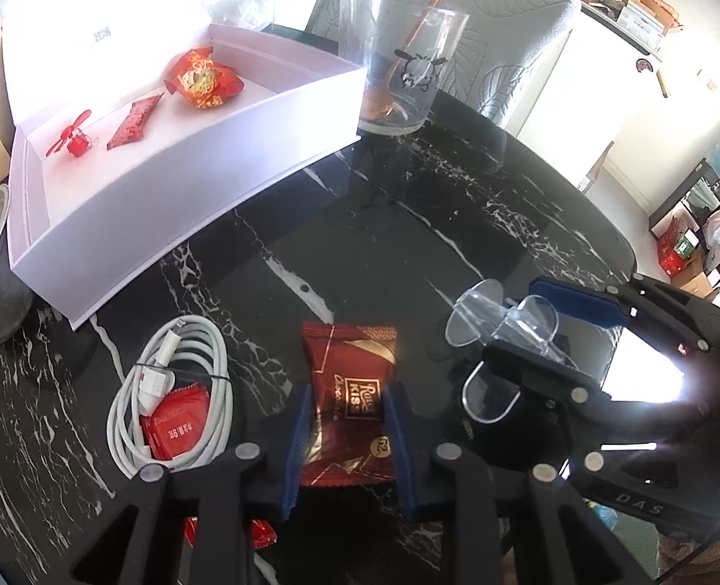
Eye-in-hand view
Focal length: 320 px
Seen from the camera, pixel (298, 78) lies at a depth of 20.6 cm.
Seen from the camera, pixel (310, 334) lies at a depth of 13.4 cm.
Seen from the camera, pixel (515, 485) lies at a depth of 6.4 cm.
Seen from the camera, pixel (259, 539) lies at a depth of 8.9 cm.
